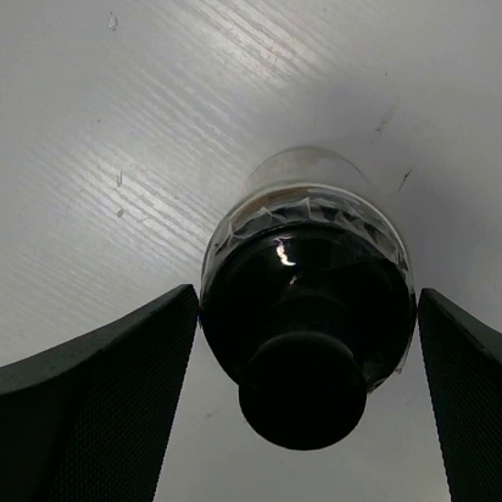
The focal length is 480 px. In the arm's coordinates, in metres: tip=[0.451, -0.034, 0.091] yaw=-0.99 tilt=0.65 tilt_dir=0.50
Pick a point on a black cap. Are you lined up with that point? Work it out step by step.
Black cap: pixel (304, 396)
Where the gripper would land if it went straight down: (304, 294)
Gap right in the picture ~ 0.000 m
Gap up in the picture ~ 0.000 m
Picture right, in the arm's axes = (cos(yaw), sin(yaw)) = (cos(-0.99), sin(-0.99)) = (0.549, -0.836)
Picture up, in the arm's axes = (-sin(yaw), cos(yaw)) = (0.836, 0.549)
Move = gap right * picture right + gap up * picture up = 0.000 * (0.549, -0.836) + 0.000 * (0.836, 0.549) = (0.000, 0.000) m
Goal = tip + move = (0.451, -0.034) + (0.000, 0.000) = (0.451, -0.034) m
Distance to move = sqrt(0.000**2 + 0.000**2) = 0.000 m
Lined up (within 0.02 m)? 0.000 < 0.02, so yes
